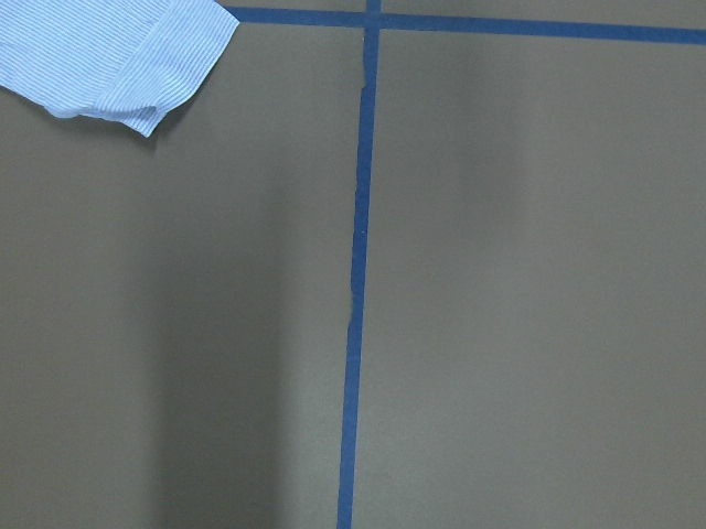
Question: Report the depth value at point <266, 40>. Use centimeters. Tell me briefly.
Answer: I'd estimate 34 cm.

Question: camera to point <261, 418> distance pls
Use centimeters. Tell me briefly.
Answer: Point <261, 418> sits about 35 cm away.

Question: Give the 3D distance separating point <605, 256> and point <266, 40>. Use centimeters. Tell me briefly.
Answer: Straight line: 27 cm.

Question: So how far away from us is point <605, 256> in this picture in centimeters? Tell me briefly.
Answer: Depth: 34 cm.

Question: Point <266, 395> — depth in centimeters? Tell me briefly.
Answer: I'd say 35 cm.

